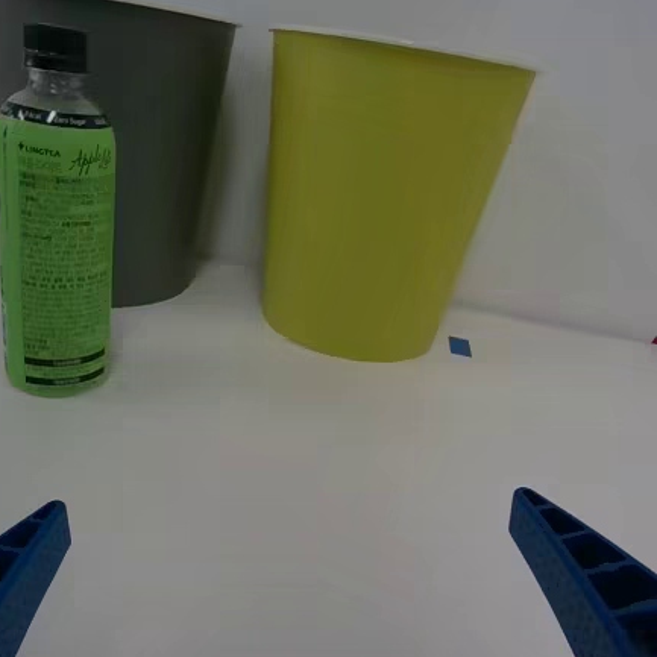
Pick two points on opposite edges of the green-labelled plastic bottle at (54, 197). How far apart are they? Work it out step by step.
True size ≈ 20.3 cm
Edge pixels: (54, 26), (54, 396)
Size in pixels = 396 - 26 = 370 px
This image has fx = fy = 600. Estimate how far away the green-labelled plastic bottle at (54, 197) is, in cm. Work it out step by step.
Distance from the camera = focal length · true size / size in pixels = 600 · 20.3 / 370 = 32.9 cm
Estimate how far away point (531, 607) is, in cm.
27.4
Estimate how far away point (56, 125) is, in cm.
29.8
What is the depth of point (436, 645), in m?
0.248
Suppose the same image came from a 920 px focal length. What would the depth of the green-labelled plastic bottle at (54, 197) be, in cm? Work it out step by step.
Distance from the camera = focal length · true size / size in pixels = 920 · 20.3 / 370 = 50.5 cm
